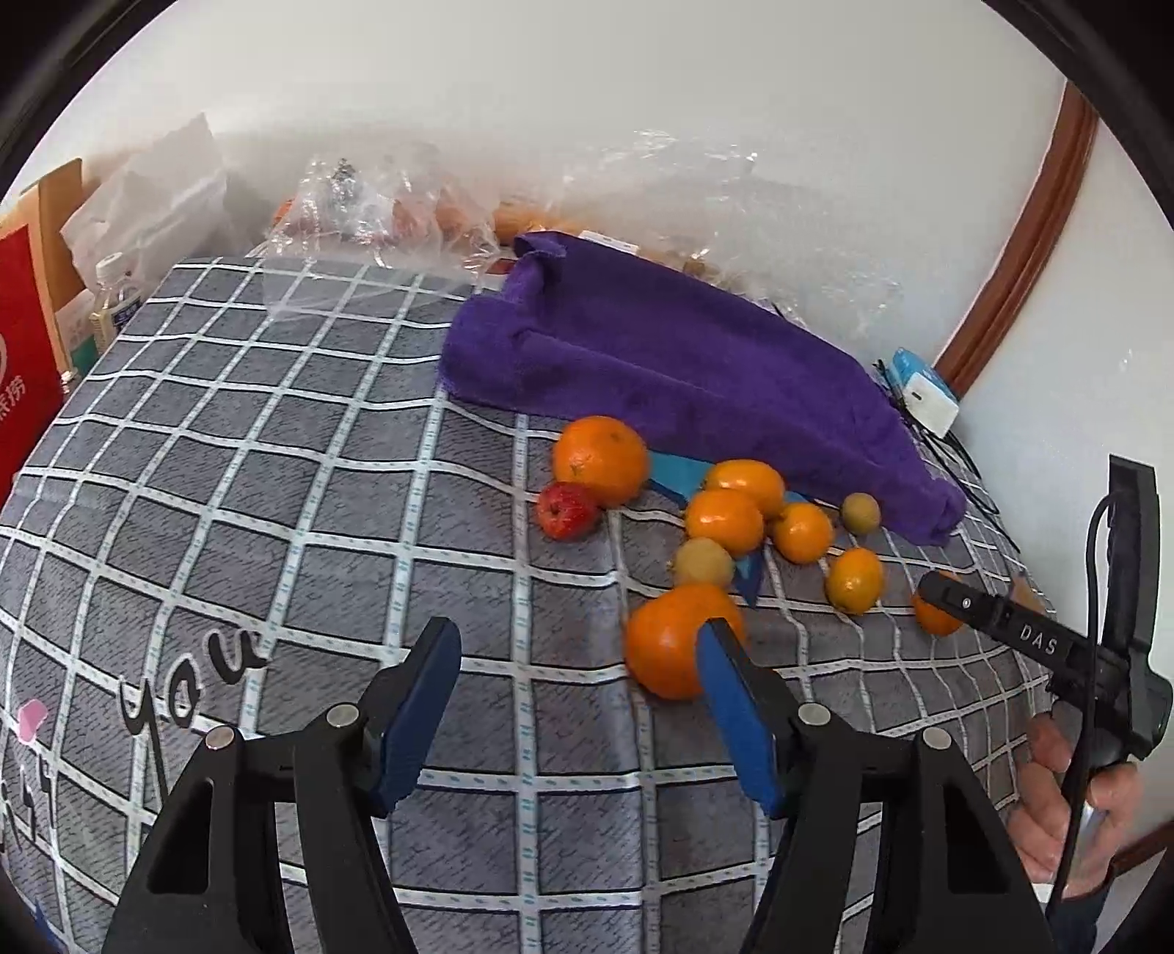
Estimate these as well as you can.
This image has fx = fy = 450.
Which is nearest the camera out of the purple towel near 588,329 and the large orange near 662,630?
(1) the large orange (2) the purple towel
1
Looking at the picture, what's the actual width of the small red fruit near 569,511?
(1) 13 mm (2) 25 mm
2
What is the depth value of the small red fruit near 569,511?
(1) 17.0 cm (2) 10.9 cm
1
